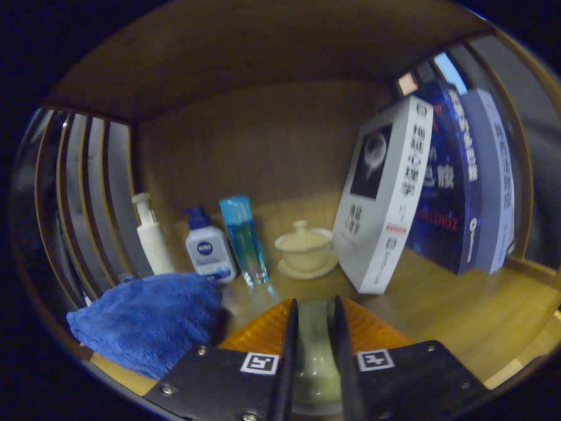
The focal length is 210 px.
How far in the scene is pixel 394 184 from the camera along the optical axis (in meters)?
0.169

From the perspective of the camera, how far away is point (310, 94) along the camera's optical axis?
32.1cm

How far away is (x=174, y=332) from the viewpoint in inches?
4.54

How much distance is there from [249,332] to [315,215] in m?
0.277

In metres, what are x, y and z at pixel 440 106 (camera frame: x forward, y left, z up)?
(0.141, -0.162, 0.134)

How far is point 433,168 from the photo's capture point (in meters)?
0.189

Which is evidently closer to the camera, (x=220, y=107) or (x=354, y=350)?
(x=354, y=350)

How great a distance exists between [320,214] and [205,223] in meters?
0.189

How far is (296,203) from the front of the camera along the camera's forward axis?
345 millimetres

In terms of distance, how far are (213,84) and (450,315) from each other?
48.5 centimetres

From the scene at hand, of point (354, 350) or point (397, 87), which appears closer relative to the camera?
point (354, 350)

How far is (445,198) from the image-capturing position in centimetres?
18.0

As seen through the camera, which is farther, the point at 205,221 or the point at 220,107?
the point at 220,107

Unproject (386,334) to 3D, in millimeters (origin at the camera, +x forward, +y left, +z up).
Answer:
(70, -47, -67)

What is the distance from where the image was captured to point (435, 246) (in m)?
0.210

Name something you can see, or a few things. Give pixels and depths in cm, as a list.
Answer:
- plain white pump (152, 237): 27.5 cm
- cream lidded cup (305, 249): 23.8 cm
- white pump bottle (209, 249): 28.5 cm
- pale green vase (316, 355): 7.6 cm
- white book (383, 196): 18.7 cm
- shelf (462, 318): 10.3 cm

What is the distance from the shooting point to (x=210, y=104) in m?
0.324

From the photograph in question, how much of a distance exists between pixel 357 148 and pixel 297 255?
0.682 feet
